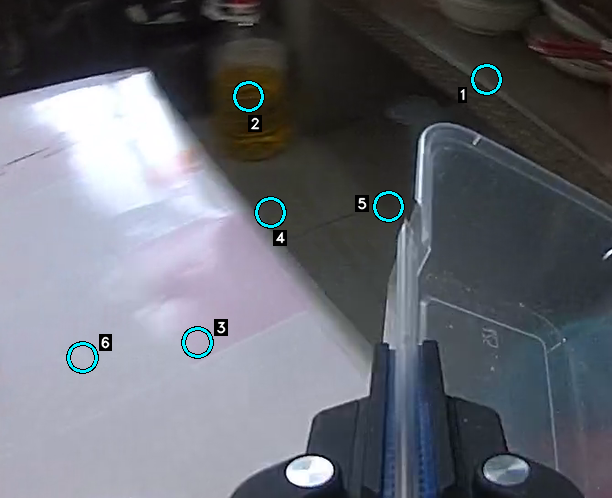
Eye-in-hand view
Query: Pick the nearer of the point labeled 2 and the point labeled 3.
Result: The point labeled 3.
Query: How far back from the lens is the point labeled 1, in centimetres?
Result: About 68.5cm.
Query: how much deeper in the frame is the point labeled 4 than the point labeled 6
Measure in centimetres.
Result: About 77.0cm.
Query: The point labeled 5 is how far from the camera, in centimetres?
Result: About 105.5cm.
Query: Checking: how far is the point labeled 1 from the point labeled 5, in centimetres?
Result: About 40.3cm.
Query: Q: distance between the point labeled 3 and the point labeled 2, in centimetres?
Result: About 88.3cm.
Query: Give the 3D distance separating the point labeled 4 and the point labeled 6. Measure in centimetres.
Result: About 78.3cm.
